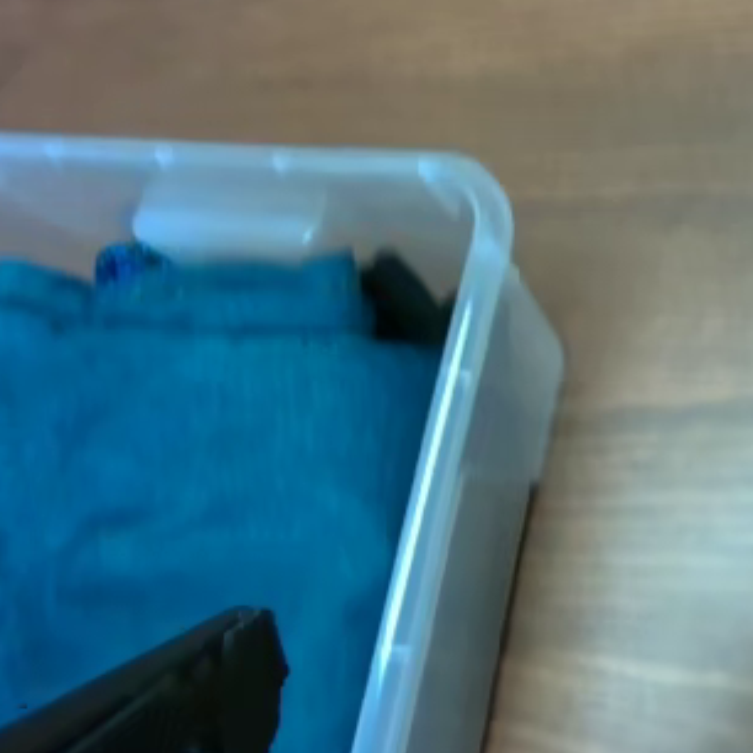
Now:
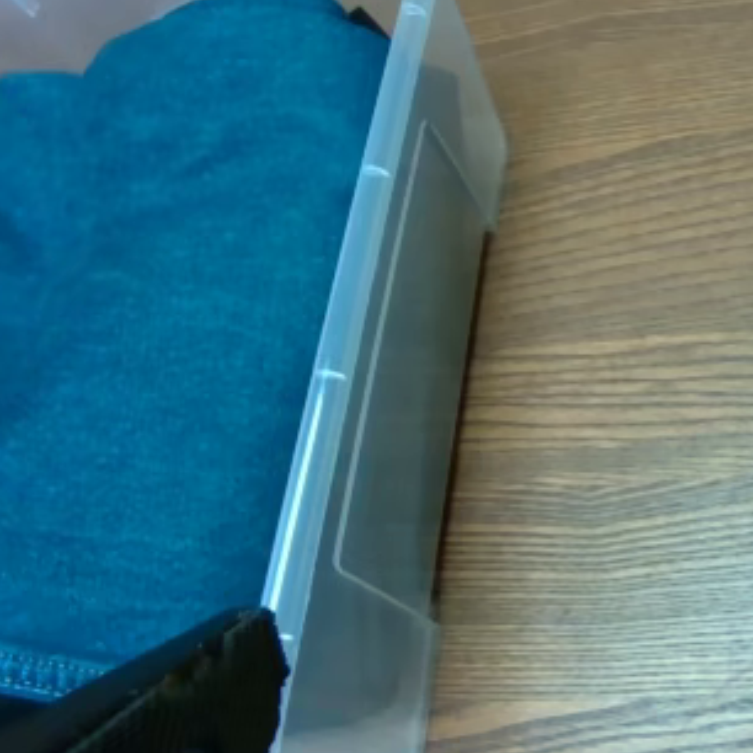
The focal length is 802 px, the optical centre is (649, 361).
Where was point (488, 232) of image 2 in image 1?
[534, 485]
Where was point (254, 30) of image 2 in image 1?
[253, 370]
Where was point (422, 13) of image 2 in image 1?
[468, 381]
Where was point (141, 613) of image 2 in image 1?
out of view
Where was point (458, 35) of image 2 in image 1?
[515, 315]
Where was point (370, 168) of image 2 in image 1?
[389, 648]
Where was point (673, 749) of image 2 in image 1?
out of view
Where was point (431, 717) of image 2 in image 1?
out of view
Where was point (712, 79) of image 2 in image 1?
out of view
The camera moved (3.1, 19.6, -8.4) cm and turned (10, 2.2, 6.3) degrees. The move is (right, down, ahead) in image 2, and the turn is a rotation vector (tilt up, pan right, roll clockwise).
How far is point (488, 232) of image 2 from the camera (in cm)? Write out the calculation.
Match in image 1: (534, 485)
Lens distortion: small
Without the rotation = (534, 485) rotated by (-10, -2.2, -6.3) degrees = (519, 649)
Parallax in y = 649 - 232 = 417 px
Pixels from centre = 649 - 361 = 288 px
Depth = (focal length * move down - pixels from centre * move ahead) / parallax = (802 * 19.6 - 288 * (-8.4)) / 417 = (15719.2 - (-2419.2)) / 417 = 18138.4 / 417 = 43.5 cm
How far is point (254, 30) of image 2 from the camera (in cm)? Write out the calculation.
Match in image 1: (253, 370)
Lens distortion: small
Without the rotation = (253, 370) rotated by (-10, -2.2, -6.3) degrees = (216, 561)
Parallax in y = 561 - 30 = 531 px
Pixels from centre = 561 - 361 = 200 px
Depth = (focal length * move down - pixels from centre * move ahead) / parallax = (802 * 19.6 - 200 * (-8.4)) / 531 = (15719.2 - (-1680)) / 531 = 17399.2 / 531 = 32.8 cm
